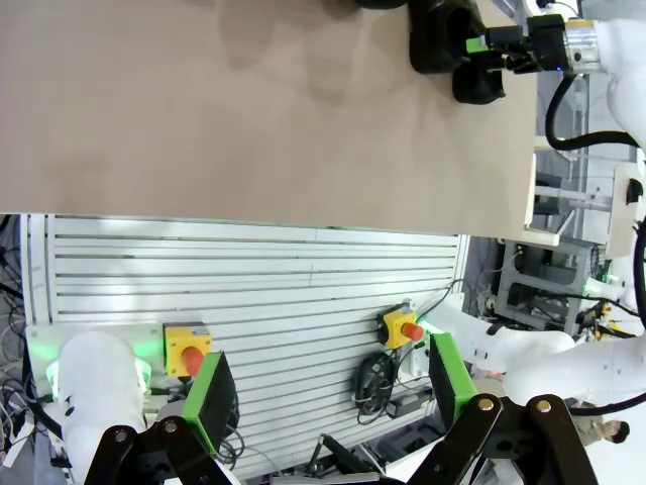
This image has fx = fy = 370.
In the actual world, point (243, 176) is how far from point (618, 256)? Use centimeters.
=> The distance is about 241.4 cm.
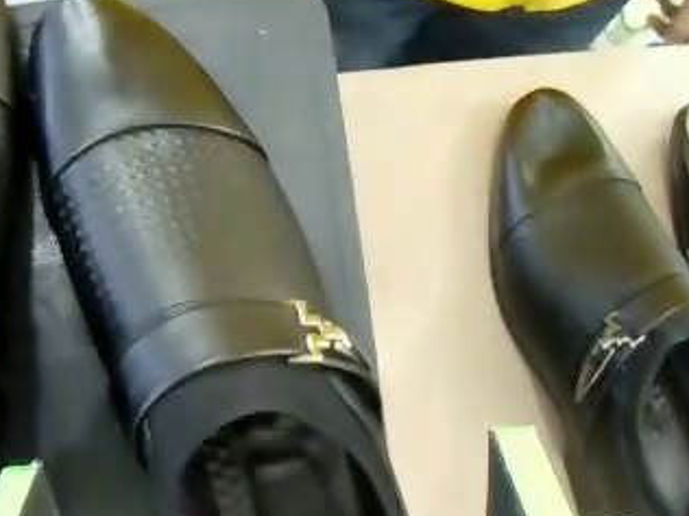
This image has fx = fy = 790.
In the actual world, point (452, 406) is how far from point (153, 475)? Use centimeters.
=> The distance is about 22.9 cm.
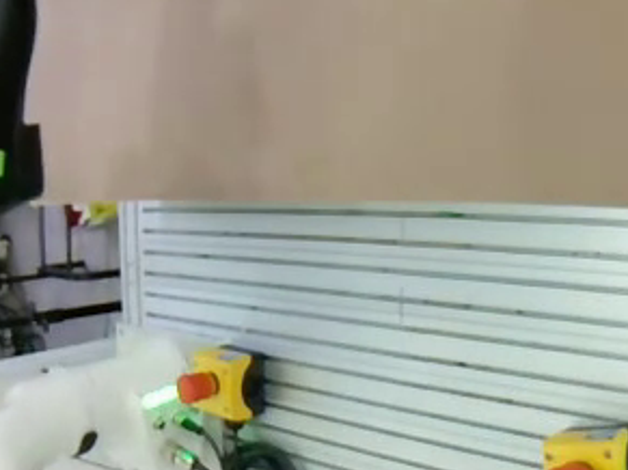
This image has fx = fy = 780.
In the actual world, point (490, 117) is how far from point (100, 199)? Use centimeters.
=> The distance is about 54.8 cm.
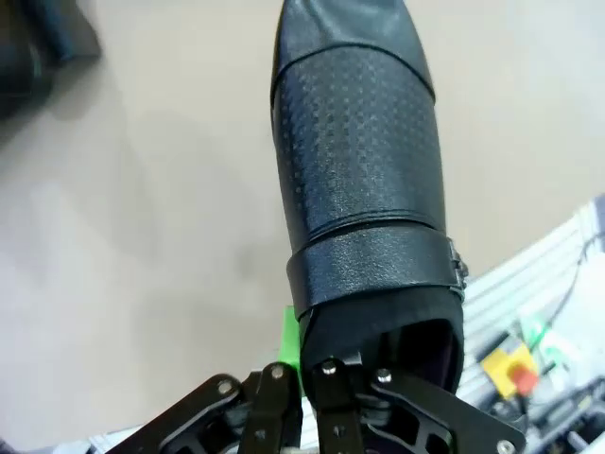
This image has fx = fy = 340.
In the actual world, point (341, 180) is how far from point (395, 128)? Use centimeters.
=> The distance is about 3.1 cm.
